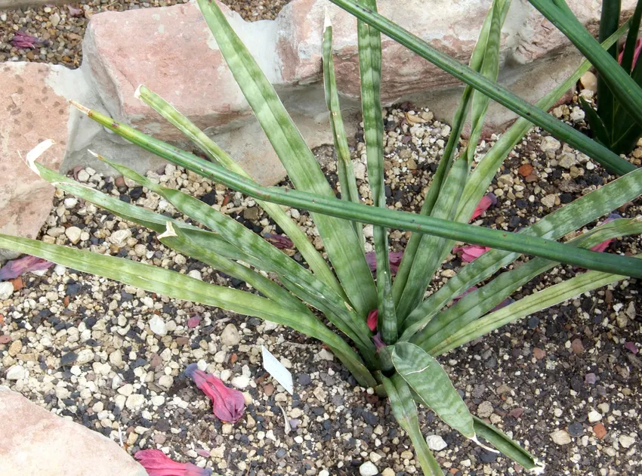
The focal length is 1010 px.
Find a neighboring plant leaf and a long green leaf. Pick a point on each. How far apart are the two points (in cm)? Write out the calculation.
Neighboring plant leaf: at (433, 386), depth ≈ 68.7 cm
Long green leaf: at (339, 127), depth ≈ 74.4 cm
Offset across the image ≈ 19.3 cm
Depth offset = 74.4 - 68.7 = 5.7 cm
Straight-line distance = sqrt(offset across the image^2 + depth offset^2) = sqrt(19.3^2 + 5.7^2) = 20.1 cm
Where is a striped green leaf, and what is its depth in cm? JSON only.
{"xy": [271, 260], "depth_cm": 70.4}
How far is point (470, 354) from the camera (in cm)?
88.2
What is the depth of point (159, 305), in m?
0.907
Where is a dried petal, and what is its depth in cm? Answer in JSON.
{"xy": [218, 394], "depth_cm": 84.6}
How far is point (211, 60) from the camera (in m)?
0.950
